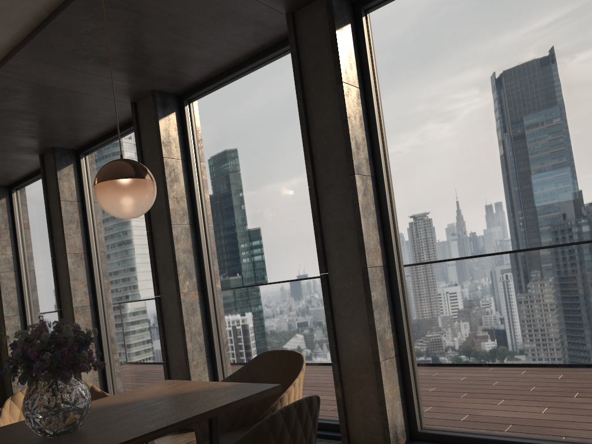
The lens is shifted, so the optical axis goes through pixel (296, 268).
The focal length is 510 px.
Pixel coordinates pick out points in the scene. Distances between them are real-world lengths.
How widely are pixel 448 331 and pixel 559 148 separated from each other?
124 centimetres

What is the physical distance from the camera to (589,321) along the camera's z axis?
2727mm

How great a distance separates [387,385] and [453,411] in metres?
0.45

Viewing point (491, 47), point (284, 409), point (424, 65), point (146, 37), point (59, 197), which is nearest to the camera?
point (284, 409)

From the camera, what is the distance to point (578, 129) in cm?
270

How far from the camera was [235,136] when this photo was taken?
4316mm

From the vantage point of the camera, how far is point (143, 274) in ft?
17.3

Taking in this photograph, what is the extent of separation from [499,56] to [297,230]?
5.90 ft

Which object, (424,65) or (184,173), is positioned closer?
(424,65)

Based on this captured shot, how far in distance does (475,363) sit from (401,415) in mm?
599

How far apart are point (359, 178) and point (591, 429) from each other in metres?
1.95

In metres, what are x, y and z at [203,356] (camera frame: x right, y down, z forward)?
(-0.82, 0.78, 4.56)

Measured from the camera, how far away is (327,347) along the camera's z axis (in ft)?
12.6

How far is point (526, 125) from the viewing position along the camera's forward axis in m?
2.86

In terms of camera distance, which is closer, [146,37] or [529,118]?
[529,118]

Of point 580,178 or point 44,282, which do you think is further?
point 44,282

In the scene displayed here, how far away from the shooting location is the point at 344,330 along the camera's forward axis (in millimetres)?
3407

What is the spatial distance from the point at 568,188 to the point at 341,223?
133 centimetres

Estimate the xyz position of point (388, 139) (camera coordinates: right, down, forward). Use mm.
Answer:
(619, -866, 3408)

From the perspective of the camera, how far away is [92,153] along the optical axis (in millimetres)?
5759

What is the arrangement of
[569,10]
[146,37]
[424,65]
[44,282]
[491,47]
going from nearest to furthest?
1. [569,10]
2. [491,47]
3. [424,65]
4. [146,37]
5. [44,282]

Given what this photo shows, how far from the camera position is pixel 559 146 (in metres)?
2.76

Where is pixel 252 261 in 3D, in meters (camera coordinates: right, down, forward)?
(-0.36, -0.07, 4.28)
